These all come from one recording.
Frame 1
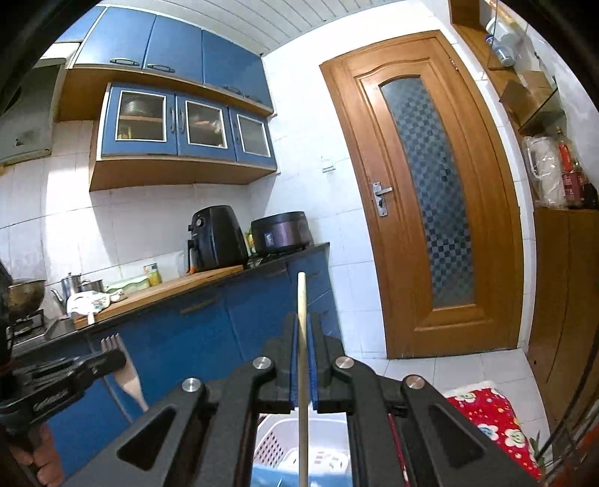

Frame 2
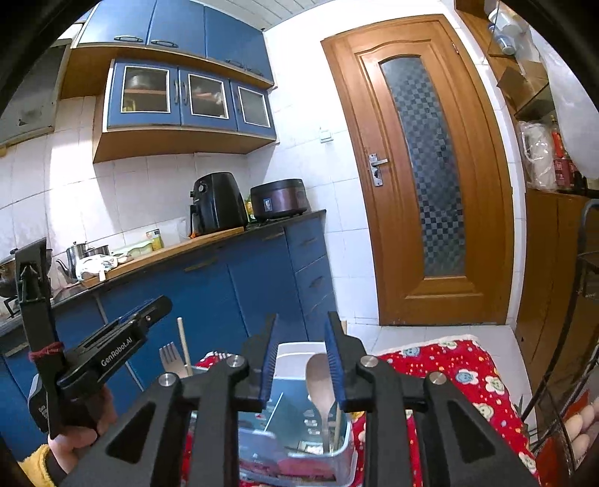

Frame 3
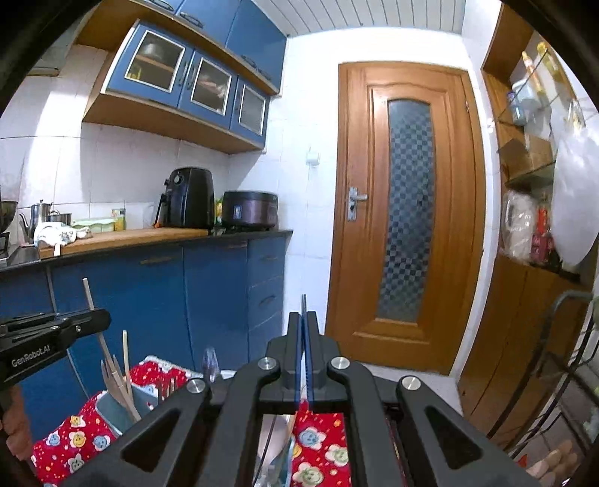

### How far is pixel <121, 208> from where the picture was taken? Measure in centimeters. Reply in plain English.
From the lens, pixel <121, 208> is about 80.8cm away.

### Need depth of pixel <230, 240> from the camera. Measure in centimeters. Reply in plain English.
Relative to the camera, pixel <230, 240> sits at a depth of 92.8cm.

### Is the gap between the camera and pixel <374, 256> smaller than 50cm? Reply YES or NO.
NO

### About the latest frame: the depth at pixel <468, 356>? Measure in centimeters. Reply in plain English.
From where the picture was taken, pixel <468, 356> is about 94.3cm away.

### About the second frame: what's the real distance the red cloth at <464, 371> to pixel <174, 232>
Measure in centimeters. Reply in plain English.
A straight line from the red cloth at <464, 371> to pixel <174, 232> would be 128.2cm long.

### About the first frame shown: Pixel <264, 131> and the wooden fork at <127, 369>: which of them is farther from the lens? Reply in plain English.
Comparing the wooden fork at <127, 369> and pixel <264, 131>, the more distant object is pixel <264, 131>.

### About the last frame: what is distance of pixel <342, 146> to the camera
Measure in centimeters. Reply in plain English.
The photo places pixel <342, 146> at a depth of 118.1cm.

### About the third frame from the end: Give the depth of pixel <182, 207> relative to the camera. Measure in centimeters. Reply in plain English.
From where the picture was taken, pixel <182, 207> is about 114.9cm away.

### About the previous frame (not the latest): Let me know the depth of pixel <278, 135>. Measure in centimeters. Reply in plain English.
From where the picture was taken, pixel <278, 135> is about 138.2cm away.

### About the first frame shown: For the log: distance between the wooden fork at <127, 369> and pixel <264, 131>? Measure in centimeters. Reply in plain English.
Going straight from the wooden fork at <127, 369> to pixel <264, 131> covers 154.0cm.

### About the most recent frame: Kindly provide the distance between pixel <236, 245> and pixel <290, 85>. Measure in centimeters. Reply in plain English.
The distance of pixel <236, 245> from pixel <290, 85> is about 119.0cm.

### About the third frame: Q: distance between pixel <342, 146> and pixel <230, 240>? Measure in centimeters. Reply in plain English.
The real-world distance between pixel <342, 146> and pixel <230, 240> is approximately 81.7cm.

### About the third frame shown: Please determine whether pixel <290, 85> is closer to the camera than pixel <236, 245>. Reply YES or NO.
NO

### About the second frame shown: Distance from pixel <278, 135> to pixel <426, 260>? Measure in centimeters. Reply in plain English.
Straight-line distance, pixel <426, 260> to pixel <278, 135>: 122.0cm.

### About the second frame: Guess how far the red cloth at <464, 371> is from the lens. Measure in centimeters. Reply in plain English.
The range from the camera to the red cloth at <464, 371> is 25.5cm.

